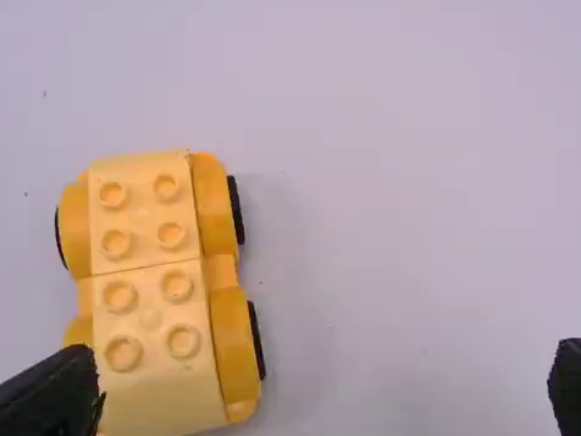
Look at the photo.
Comparing point column 42, row 353 with the yellow car located at column 150, row 316, the object at greater depth is point column 42, row 353.
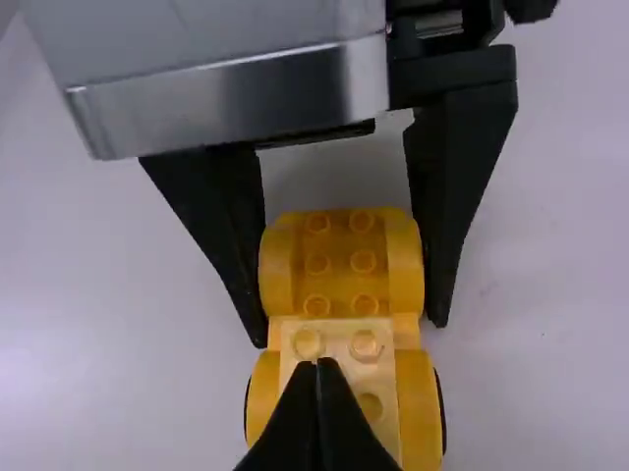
Comparing point column 508, row 42 with the pale block located at column 339, row 343, the object at greater depth is point column 508, row 42.
